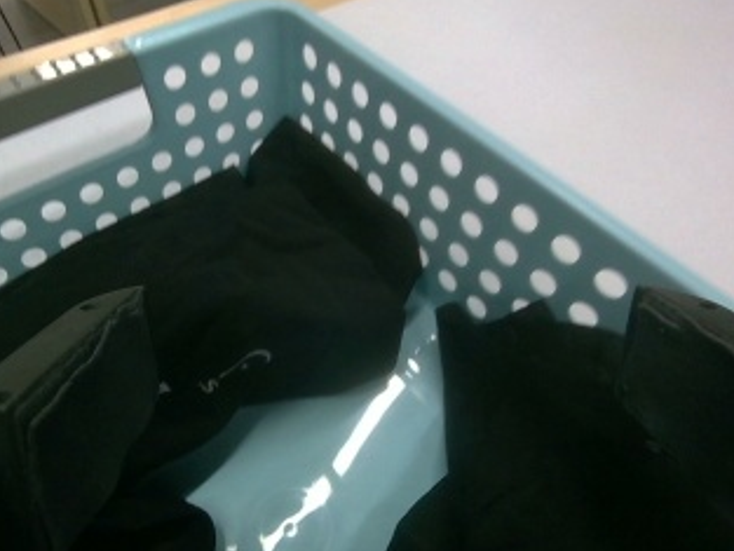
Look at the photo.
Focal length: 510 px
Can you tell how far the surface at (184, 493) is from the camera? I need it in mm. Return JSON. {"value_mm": 163}
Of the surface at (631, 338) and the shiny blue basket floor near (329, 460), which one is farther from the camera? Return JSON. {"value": "shiny blue basket floor near (329, 460)"}
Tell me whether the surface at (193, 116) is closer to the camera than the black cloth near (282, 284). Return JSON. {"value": false}
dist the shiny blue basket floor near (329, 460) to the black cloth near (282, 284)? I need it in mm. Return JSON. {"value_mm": 65}
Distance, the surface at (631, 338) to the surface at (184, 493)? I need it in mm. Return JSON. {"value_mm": 142}
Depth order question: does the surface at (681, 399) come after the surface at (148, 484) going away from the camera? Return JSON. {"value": false}
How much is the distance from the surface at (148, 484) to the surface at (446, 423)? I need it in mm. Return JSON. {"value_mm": 103}
